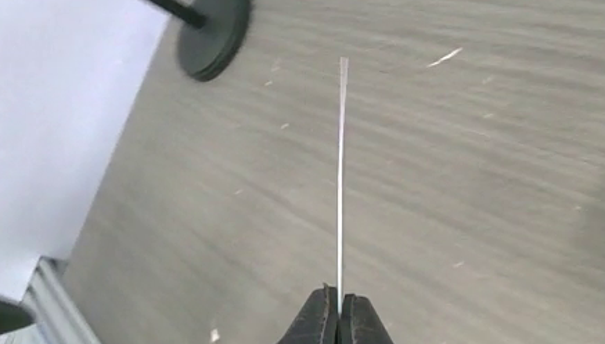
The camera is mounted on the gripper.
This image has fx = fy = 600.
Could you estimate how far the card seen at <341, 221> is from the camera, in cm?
It's 43.9 centimetres away.

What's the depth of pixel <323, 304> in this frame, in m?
Around 0.129 metres.

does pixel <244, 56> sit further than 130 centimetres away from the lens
nope

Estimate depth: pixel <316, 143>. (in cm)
Around 48.6 centimetres.

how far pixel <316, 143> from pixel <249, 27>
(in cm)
18.1 centimetres

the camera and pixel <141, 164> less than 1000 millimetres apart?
yep

